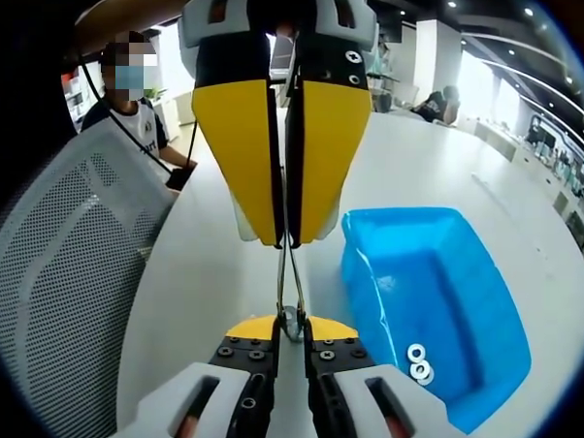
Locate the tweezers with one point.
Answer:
[289,279]

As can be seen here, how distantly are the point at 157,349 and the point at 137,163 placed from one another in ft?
0.715

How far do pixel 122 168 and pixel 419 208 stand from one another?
0.317 metres

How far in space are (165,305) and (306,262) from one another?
0.130 metres

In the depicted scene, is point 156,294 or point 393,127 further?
point 393,127

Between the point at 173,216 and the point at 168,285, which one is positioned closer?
the point at 168,285

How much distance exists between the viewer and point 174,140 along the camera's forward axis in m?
2.665

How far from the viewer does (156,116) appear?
24.84 inches

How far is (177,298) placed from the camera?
14.4 cm

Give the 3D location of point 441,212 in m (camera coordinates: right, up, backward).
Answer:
(0.132, 0.007, -0.146)

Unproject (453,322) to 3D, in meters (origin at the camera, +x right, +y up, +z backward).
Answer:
(0.135, -0.085, -0.115)

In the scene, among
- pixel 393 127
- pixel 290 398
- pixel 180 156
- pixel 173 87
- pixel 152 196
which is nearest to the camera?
pixel 290 398

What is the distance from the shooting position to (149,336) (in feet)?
0.377

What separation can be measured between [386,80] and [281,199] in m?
2.030

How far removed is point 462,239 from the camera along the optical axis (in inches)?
5.35

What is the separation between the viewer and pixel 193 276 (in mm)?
162

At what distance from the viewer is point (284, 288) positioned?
0.156 m

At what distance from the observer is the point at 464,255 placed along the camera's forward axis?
5.16 inches
